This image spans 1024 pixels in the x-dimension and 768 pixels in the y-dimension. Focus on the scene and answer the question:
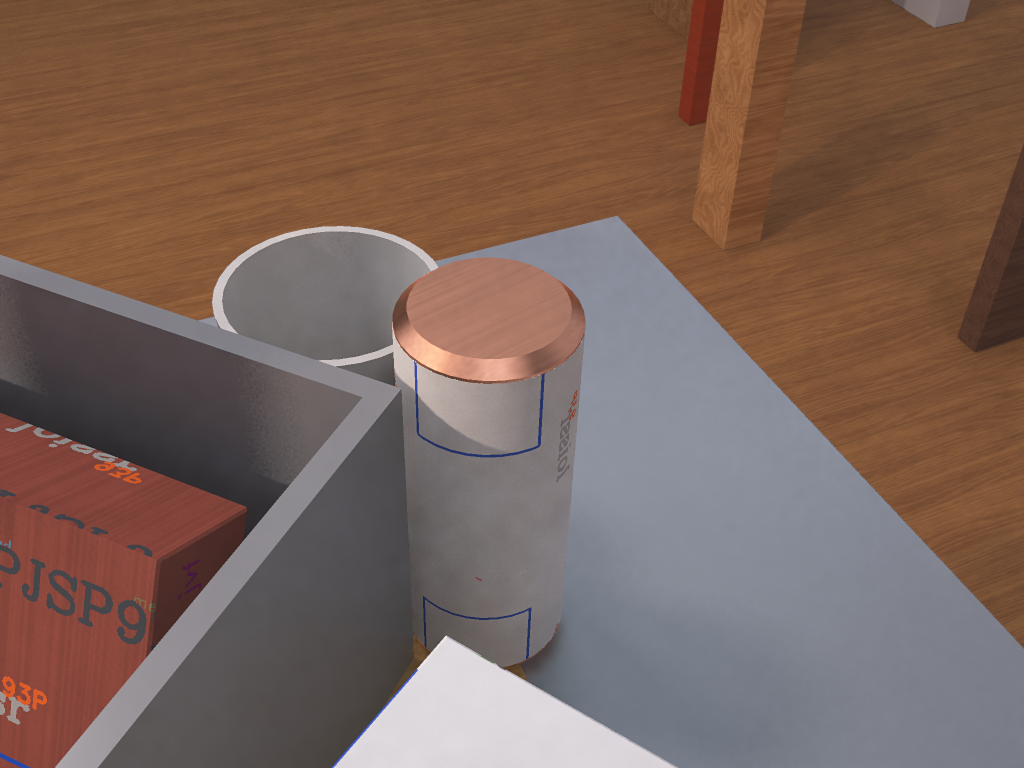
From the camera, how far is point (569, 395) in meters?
0.335

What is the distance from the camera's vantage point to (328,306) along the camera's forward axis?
0.420m

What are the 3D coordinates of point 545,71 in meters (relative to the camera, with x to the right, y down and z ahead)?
(0.059, -0.553, 2.160)

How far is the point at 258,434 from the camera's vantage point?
354 millimetres

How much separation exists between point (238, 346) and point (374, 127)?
1716 millimetres

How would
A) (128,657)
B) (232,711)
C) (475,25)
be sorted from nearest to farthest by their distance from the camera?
(232,711)
(128,657)
(475,25)

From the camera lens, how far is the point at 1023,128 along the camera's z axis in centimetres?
205.0

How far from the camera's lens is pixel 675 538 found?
45.0 cm

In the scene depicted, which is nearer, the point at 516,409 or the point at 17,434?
the point at 516,409

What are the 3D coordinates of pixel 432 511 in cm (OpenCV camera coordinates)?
(-2.3, 3.7, 35.5)

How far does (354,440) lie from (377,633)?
82mm

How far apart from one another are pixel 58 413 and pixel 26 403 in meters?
0.013

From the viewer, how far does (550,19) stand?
7.603ft

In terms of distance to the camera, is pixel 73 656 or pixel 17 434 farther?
pixel 17 434

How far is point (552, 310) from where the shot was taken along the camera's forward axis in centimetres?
33.1

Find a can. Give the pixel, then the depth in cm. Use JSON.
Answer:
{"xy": [488, 451], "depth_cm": 33.2}

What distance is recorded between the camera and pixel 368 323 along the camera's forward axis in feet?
1.390

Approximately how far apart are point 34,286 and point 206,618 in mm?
139
